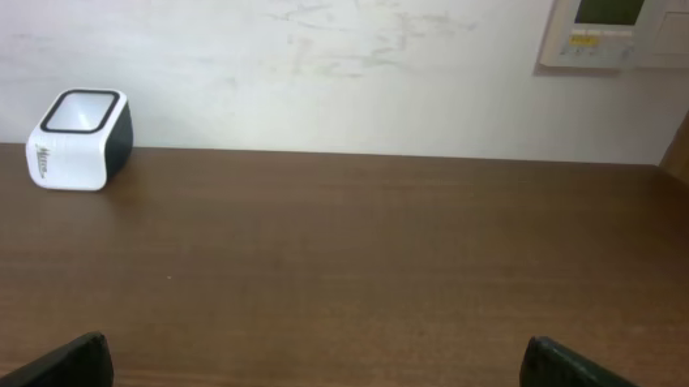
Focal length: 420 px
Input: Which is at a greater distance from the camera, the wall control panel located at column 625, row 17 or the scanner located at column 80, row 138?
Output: The wall control panel
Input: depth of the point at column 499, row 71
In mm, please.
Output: 608 mm
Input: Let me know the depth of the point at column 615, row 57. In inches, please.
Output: 24.1 in
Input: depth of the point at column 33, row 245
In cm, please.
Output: 38.1 cm
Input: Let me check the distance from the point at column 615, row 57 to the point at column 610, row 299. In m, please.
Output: 0.383 m
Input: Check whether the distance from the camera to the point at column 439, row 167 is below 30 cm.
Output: No
